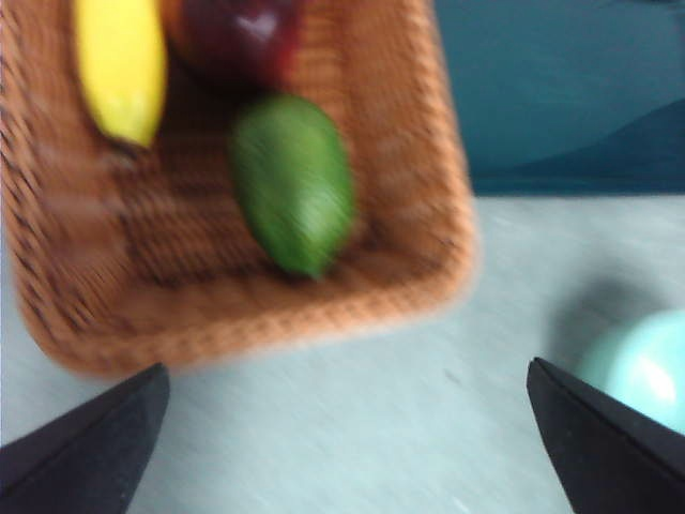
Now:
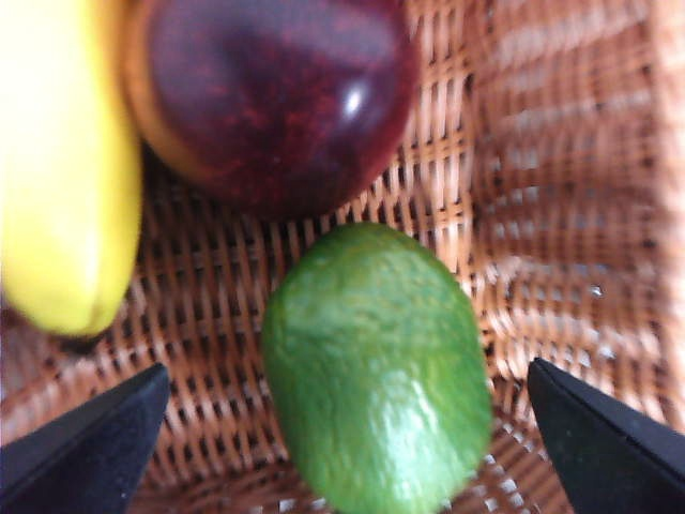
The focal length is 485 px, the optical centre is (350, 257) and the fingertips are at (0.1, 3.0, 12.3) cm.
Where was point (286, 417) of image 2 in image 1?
[242, 184]
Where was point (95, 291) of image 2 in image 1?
[141, 112]
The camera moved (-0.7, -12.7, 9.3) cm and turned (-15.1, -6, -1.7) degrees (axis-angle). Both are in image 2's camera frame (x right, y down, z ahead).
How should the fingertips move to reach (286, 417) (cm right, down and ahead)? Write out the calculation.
Match in image 1: (242, 184)
Lens distortion: small
Without the rotation = (242, 184) rotated by (15.1, 6, 1.7) degrees = (292, 44)
Parallax in y = 44 - 417 = -373 px
Pixels from centre = 44 - 257 = -213 px
Depth = (focal length * move down - pixels from centre * move ahead) / parallax = (485 * (-12.7) - (-213) * 9.3) / (-373) = (-6159.5 - (-1980.9)) / (-373) = -4178.6 / (-373) = 11.2 cm
Right of the camera = (x - centre x) * depth / focal length = (286 - 350) * 11.2 / 485 = -1.5 cm
Down from the camera = (y - centre y) * depth / focal length = (417 - 257) * 11.2 / 485 = 3.7 cm
Offset = (right, down, depth) - fingertips = (-1.5, 3.7, 11.2) - (0.1, 3.0, 12.3) = (-1.6, 0.7, -1.1) cm
Between the fingers? yes
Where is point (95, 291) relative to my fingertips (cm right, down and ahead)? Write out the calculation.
Match in image 1: (141, 112)
Lens distortion: small
Without the rotation = (141, 112) rotated by (15.1, 6, 1.7) degrees = (184, -40)
Parallax in y = -40 - 291 = -331 px
Pixels from centre = -40 - 257 = -297 px
Depth = (focal length * move down - pixels from centre * move ahead) / parallax = (485 * (-12.7) - (-297) * 9.3) / (-331) = (-6159.5 - (-2762.1)) / (-331) = -3397.4 / (-331) = 10.3 cm
Right of the camera = (x - centre x) * depth / focal length = (95 - 350) * 10.3 / 485 = -5.4 cm
Down from the camera = (y - centre y) * depth / focal length = (291 - 257) * 10.3 / 485 = 0.7 cm
Offset = (right, down, depth) - fingertips = (-5.4, 0.7, 10.3) - (0.1, 3.0, 12.3) = (-5.5, -2.3, -2.0) cm
Between the fingers? no
